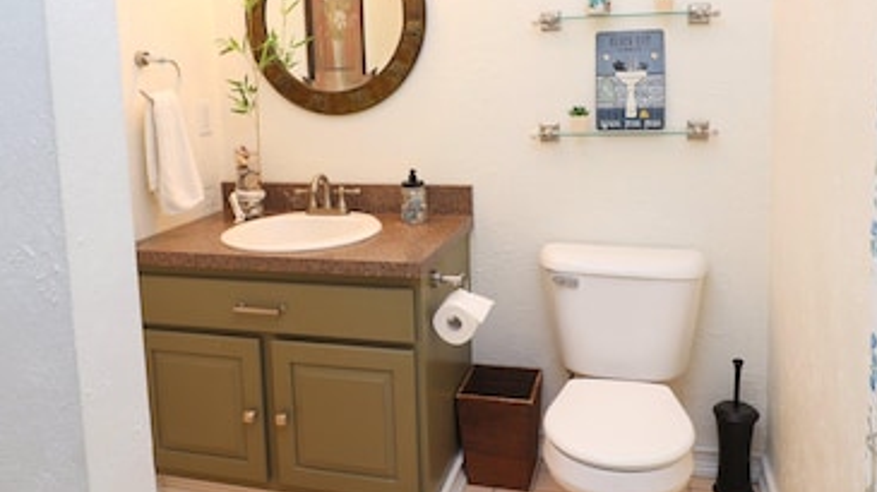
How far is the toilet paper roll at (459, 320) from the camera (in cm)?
212.1
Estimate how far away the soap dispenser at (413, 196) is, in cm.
240.6
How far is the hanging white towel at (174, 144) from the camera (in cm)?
229.7
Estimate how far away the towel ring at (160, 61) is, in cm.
232.9
